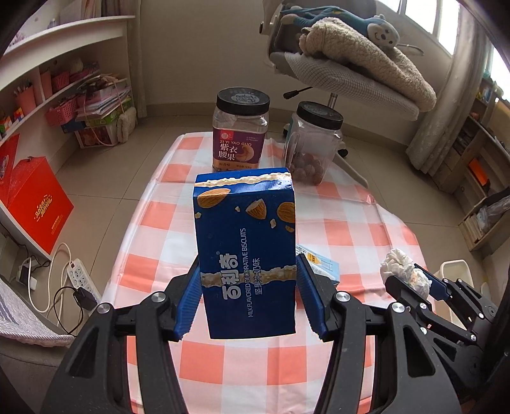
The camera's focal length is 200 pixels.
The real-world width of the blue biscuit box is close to 52 mm.
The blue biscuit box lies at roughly 101 mm from the camera.
